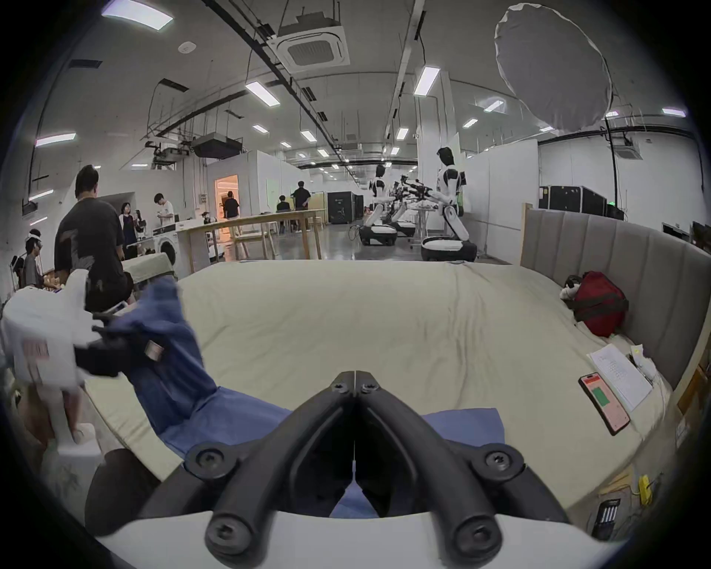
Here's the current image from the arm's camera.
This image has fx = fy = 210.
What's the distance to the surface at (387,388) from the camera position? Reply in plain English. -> From the lens, the surface at (387,388) is about 0.32 m away.
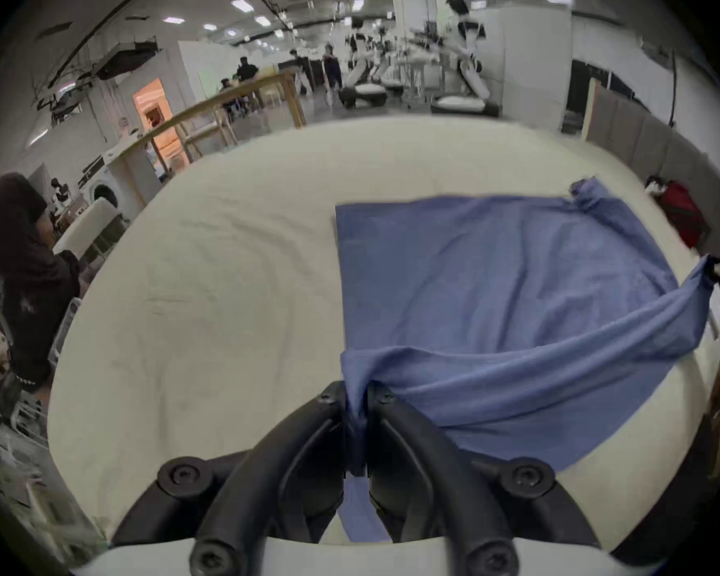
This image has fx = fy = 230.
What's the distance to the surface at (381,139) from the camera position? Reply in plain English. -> From the lens, the surface at (381,139) is about 0.52 m away.
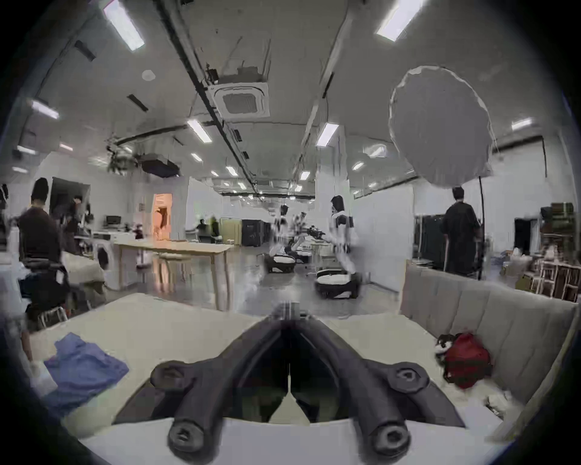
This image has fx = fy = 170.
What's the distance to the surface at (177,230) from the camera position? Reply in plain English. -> From the lens, the surface at (177,230) is about 6.08 m away.
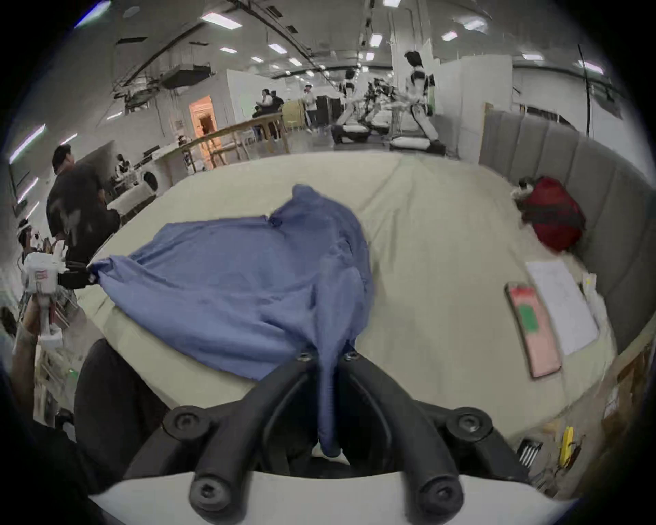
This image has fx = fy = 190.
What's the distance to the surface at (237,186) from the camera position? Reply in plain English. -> From the lens, the surface at (237,186) is about 0.70 m away.
